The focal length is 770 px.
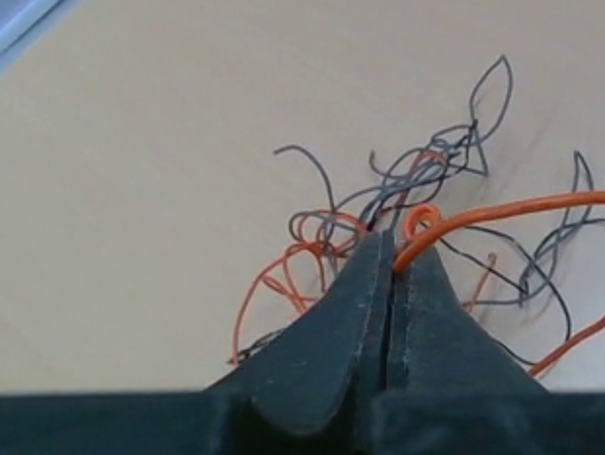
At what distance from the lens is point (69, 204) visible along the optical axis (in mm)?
484

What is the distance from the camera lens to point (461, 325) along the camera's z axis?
0.317ft

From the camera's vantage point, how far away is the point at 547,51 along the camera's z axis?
0.424 meters

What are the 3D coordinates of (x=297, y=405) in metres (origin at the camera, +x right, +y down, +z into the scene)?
(0.000, 0.016, 0.073)

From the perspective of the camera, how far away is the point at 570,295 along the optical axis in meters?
0.356

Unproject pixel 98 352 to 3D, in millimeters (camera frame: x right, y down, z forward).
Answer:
(-104, 64, 428)

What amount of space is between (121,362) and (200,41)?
216 mm

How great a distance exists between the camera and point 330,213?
42.1 cm

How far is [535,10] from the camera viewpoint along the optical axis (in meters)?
0.440

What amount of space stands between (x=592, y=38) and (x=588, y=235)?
128 mm

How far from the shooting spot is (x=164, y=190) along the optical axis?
46.6 centimetres

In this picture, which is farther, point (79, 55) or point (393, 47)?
point (79, 55)

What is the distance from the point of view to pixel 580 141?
39.1cm

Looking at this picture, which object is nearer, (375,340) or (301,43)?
(375,340)

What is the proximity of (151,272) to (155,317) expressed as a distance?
0.028m

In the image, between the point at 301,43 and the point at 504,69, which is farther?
the point at 301,43

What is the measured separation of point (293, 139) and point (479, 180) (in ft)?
0.378

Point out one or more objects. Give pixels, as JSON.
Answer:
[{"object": "orange wire", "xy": [582, 200]}]
